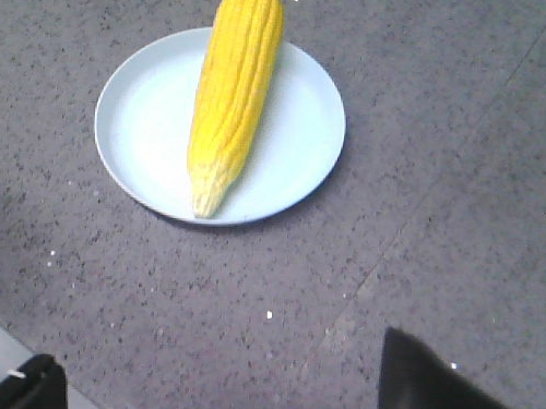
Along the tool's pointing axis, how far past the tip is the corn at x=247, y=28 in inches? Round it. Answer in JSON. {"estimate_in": 12}
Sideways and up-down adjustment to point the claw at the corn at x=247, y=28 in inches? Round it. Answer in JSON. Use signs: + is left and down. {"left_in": -1, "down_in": -3}
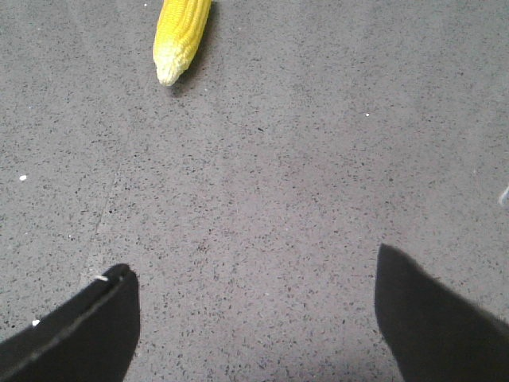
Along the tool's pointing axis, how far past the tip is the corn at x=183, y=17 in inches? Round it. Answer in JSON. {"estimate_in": 14}
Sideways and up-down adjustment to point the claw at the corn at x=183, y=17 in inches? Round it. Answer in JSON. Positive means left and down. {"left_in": 3, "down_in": -3}
